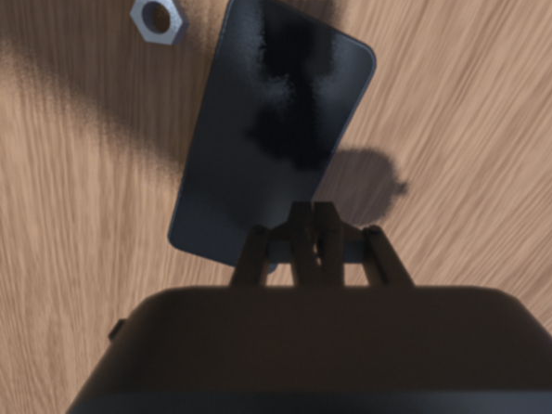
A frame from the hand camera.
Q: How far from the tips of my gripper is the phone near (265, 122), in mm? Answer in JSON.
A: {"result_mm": 51}
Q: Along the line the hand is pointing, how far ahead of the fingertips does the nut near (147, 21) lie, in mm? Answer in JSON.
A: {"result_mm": 30}
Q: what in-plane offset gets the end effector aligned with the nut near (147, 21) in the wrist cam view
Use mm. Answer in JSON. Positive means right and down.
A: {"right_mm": -74, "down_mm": -80}
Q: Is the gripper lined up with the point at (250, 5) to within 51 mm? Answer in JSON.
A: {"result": false}
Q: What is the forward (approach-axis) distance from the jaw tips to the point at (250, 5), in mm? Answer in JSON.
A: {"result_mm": 28}
